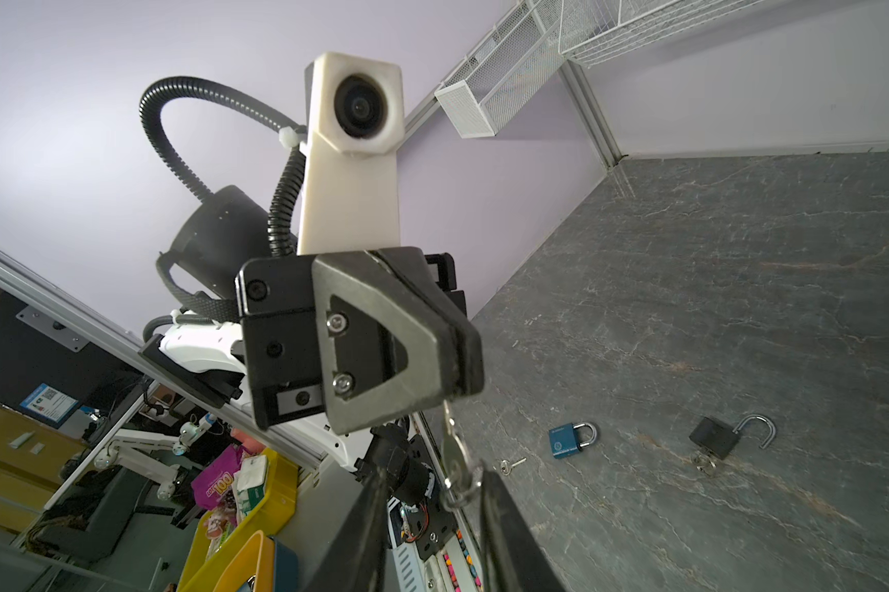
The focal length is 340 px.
- Counting objects from the left edge of the photo, would the black padlock @ column 714, row 435 be counted before the blue padlock @ column 565, row 445?
- No.
- Which side edge of the image is the black padlock @ column 714, row 435 not close to, right or left?
- Left.
